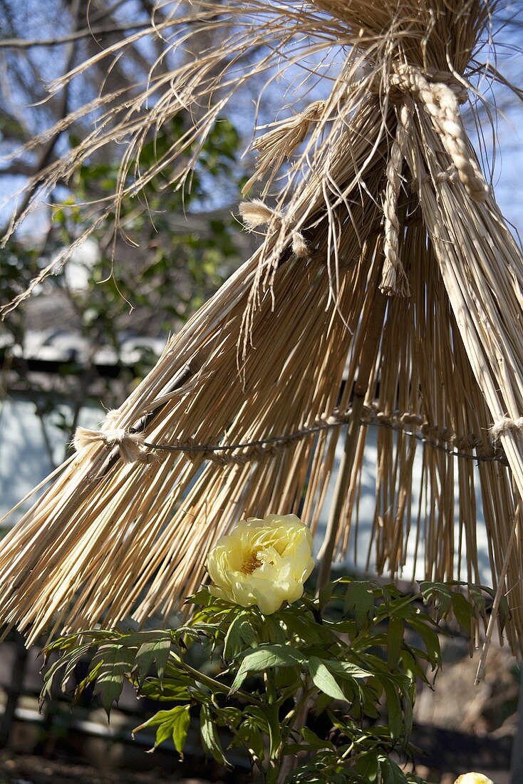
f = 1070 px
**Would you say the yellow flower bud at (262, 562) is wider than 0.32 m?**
No

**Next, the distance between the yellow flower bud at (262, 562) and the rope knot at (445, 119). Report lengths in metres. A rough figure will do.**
0.6

